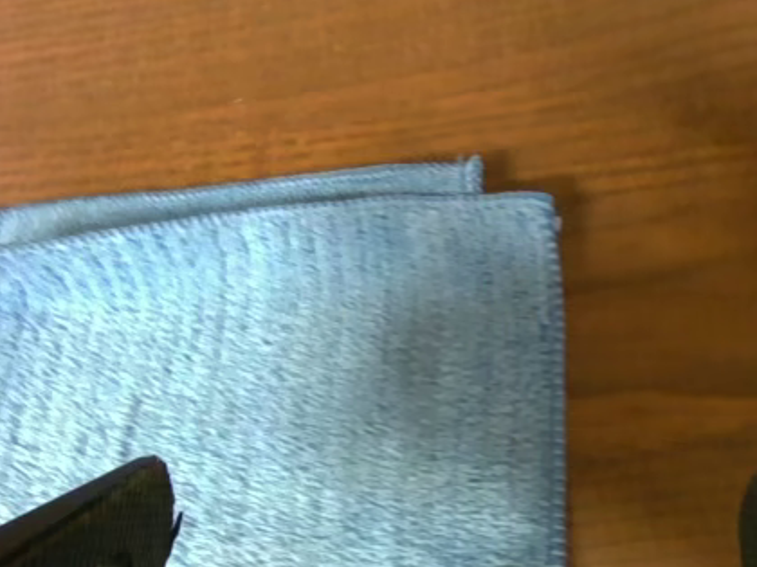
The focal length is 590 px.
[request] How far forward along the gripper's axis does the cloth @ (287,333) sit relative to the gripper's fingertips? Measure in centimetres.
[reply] approx. 8.4 centimeters
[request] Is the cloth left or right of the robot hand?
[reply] left
